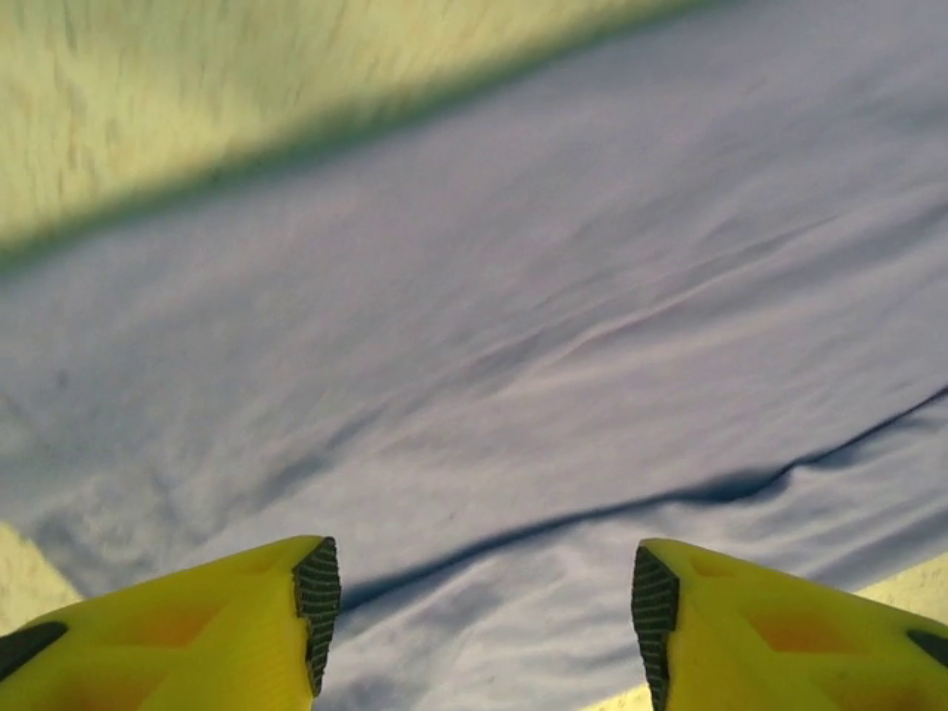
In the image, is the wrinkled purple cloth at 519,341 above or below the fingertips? In the image, the wrinkled purple cloth at 519,341 is above the fingertips.
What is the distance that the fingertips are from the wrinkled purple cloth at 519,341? Distance from the fingertips to the wrinkled purple cloth at 519,341: 10.5 centimetres.
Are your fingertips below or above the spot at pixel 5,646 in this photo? In the photo, the fingertips are above the spot at pixel 5,646.
